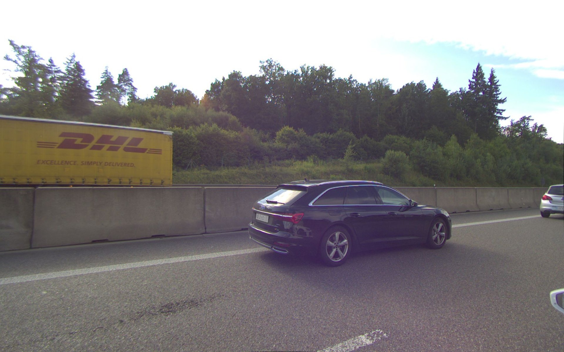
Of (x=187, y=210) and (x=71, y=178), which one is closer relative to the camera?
(x=187, y=210)

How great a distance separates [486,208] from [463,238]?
9.68m

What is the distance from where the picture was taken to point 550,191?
40.3 ft

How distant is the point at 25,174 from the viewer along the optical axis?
546 inches

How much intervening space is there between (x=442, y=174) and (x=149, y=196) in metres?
53.8

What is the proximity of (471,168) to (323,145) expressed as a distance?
30.2 meters

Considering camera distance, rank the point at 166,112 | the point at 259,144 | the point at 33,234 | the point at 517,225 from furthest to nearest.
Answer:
the point at 166,112 > the point at 259,144 > the point at 517,225 > the point at 33,234

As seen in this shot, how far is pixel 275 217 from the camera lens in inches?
178

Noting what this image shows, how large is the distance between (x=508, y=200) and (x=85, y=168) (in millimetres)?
23579

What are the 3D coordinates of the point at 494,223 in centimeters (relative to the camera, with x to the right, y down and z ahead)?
(728, 151, 1002)

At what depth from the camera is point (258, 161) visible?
3982 centimetres

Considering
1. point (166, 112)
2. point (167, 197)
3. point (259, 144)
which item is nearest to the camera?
point (167, 197)

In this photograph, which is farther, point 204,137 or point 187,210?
point 204,137

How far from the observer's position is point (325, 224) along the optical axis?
518 cm

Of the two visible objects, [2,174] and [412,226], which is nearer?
[412,226]

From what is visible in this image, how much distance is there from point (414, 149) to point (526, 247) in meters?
58.6

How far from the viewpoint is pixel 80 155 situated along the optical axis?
49.0ft

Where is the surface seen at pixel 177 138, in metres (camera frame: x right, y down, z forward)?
(-6.40, -2.28, 17.40)

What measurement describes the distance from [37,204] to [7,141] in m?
11.1

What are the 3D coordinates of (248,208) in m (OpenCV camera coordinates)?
(-0.62, 0.51, 5.08)

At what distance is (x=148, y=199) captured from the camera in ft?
23.0

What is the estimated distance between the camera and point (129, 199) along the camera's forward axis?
6791 millimetres

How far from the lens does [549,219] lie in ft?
37.1
